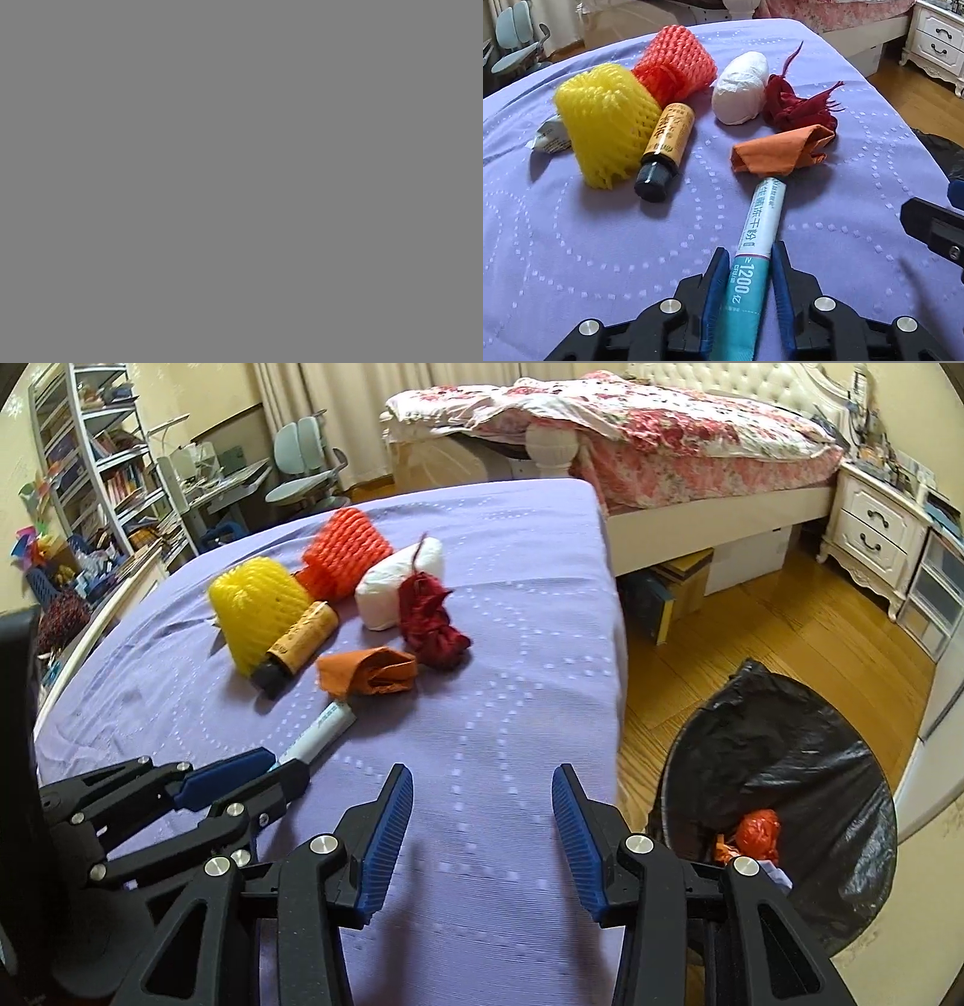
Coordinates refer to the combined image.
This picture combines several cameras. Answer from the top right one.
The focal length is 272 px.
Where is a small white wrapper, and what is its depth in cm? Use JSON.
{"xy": [551, 134], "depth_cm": 17.8}
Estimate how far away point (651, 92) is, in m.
0.182
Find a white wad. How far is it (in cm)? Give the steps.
Position in the image: (741, 93)
Endpoints: (714, 83), (764, 92)
Size in pixels = √((764 - 714)² + (92 - 83)²) = 51 px
Actual size ≈ 3.6 cm
Depth = focal length · actual size / size in pixels = 272 · 3.6 / 51 = 19.2 cm
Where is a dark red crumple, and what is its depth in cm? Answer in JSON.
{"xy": [798, 107], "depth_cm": 16.8}
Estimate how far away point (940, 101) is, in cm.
136.5
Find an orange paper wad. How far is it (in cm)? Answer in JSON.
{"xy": [781, 154], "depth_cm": 14.3}
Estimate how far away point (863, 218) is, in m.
0.138
